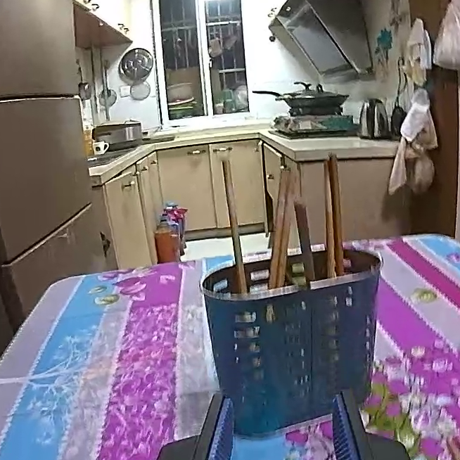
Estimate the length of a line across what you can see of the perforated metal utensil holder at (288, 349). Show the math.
True size: about 13.8 cm
Opposite edges: (213, 355), (374, 328)
Size in pixels = sqrt((374 - 213)^2 + (355 - 328)^2) = 163 px
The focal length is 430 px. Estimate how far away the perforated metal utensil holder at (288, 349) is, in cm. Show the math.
Depth = focal length * true size / size in pixels = 430 * 13.8 / 163 = 36.4 cm
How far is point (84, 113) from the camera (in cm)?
281.6
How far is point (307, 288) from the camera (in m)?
0.327
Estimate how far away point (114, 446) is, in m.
0.366
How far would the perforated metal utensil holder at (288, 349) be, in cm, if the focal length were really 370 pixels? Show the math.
Depth = focal length * true size / size in pixels = 370 * 13.8 / 163 = 31.3 cm
